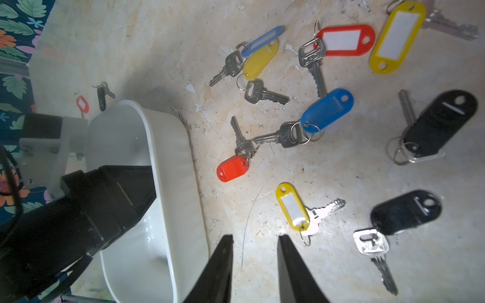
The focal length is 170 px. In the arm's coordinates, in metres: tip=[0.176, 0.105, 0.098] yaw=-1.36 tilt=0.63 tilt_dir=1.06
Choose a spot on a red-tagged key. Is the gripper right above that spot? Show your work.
Red-tagged key: pixel (235, 166)
Spot straight below the gripper: (291, 196)
Gap right in the image: about -0.068 m
Gap up in the image: about 0.023 m
Image right, in the arm's axes = (cos(yaw), sin(yaw)) = (cos(-1.36), sin(-1.36)) = (0.209, -0.978)
Image up, in the arm's axes = (-sin(yaw), cos(yaw)) = (0.978, 0.209)
Move = gap right * image right + gap up * image up = -0.068 * (0.209, -0.978) + 0.023 * (0.978, 0.209) = (0.008, 0.071) m
Target = tip + move = (0.176, 0.105) + (0.008, 0.071) = (0.184, 0.176) m
Length of the move = sqrt(0.008^2 + 0.071^2) = 0.071 m
Lined up (within 0.02 m)? 0.071 >= 0.02, so no
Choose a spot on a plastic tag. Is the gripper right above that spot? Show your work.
Plastic tag: pixel (336, 104)
Spot straight below the gripper: (291, 196)
Gap right in the image: about 0.037 m
Gap up in the image: about 0.084 m
Image right, in the arm's axes = (cos(yaw), sin(yaw)) = (cos(-1.36), sin(-1.36)) = (0.209, -0.978)
Image up, in the arm's axes = (-sin(yaw), cos(yaw)) = (0.978, 0.209)
Move = gap right * image right + gap up * image up = 0.037 * (0.209, -0.978) + 0.084 * (0.978, 0.209) = (0.090, -0.019) m
Target = tip + move = (0.176, 0.105) + (0.090, -0.019) = (0.266, 0.086) m
Length of the move = sqrt(0.090^2 + (-0.019)^2) = 0.092 m
Lined up (within 0.02 m)? 0.092 >= 0.02, so no
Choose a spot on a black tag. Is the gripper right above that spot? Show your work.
Black tag: pixel (427, 128)
Spot straight below the gripper: (291, 196)
Gap right in the image: about 0.099 m
Gap up in the image: about 0.063 m
Image right, in the arm's axes = (cos(yaw), sin(yaw)) = (cos(-1.36), sin(-1.36)) = (0.209, -0.978)
Image up, in the arm's axes = (-sin(yaw), cos(yaw)) = (0.978, 0.209)
Move = gap right * image right + gap up * image up = 0.099 * (0.209, -0.978) + 0.063 * (0.978, 0.209) = (0.082, -0.084) m
Target = tip + move = (0.176, 0.105) + (0.082, -0.084) = (0.258, 0.021) m
Length of the move = sqrt(0.082^2 + (-0.084)^2) = 0.117 m
Lined up (within 0.02 m)? 0.117 >= 0.02, so no
